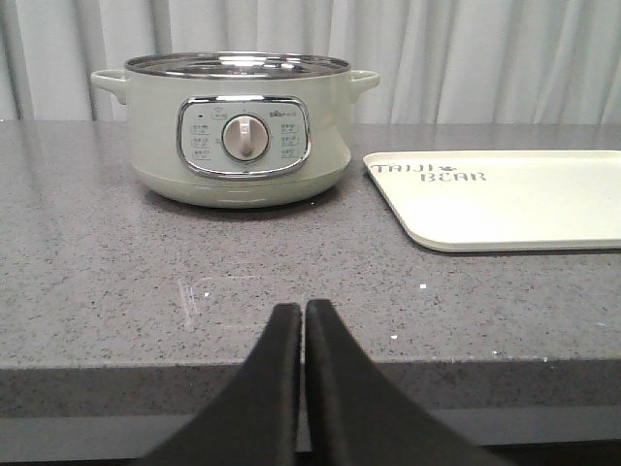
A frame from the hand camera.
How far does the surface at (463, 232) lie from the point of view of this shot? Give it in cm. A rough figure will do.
43 centimetres

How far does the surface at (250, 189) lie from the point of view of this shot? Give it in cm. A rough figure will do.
45 centimetres

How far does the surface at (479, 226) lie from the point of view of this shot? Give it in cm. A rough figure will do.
45 centimetres

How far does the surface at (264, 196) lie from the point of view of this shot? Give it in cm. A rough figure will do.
46 centimetres

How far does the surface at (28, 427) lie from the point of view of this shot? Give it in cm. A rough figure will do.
30 centimetres

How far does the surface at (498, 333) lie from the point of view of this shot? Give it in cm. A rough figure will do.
31 centimetres

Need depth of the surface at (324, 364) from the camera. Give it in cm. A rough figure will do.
9 centimetres

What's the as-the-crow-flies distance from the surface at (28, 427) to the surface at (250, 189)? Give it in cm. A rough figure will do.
25 centimetres

